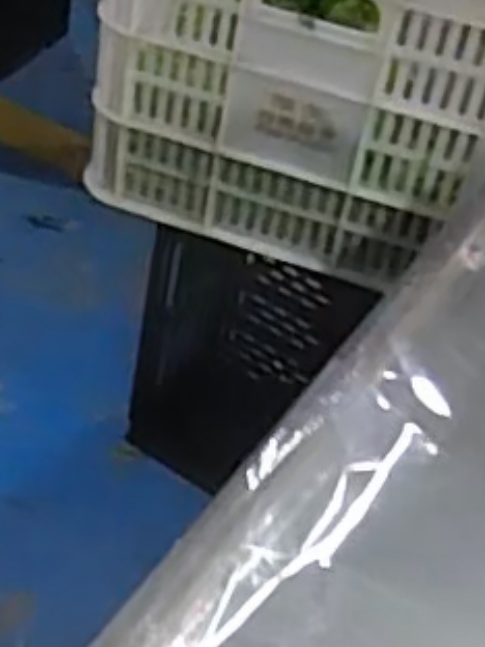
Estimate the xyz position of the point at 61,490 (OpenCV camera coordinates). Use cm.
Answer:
(-25.9, 23.8, 165.9)

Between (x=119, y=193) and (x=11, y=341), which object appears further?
(x=11, y=341)

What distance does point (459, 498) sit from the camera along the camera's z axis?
1.969 feet

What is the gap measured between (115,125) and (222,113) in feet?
0.365

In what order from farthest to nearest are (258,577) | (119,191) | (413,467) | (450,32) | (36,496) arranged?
(36,496)
(119,191)
(450,32)
(413,467)
(258,577)

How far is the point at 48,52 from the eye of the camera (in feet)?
7.978

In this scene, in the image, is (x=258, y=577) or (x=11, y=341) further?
(x=11, y=341)

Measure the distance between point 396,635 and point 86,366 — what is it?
1.284 metres

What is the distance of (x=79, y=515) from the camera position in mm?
1637

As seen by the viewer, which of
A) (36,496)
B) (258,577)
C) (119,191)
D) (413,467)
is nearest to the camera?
(258,577)

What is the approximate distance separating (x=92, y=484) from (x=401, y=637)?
3.832 feet

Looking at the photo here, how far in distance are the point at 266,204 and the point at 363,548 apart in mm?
587

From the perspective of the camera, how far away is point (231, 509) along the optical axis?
1.810 feet

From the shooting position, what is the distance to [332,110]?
1.021m

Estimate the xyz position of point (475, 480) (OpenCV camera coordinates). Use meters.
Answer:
(0.118, 0.080, 0.612)

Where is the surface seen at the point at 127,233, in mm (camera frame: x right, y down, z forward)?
(-204, -160, 2061)

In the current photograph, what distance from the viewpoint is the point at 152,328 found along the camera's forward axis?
5.610 ft

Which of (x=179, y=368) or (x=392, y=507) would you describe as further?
(x=179, y=368)

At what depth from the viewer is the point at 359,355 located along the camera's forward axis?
0.658m

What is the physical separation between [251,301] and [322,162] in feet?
2.224

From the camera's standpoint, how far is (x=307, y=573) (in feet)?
1.781

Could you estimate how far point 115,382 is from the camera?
1.764 meters

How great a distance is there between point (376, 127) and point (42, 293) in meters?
1.028
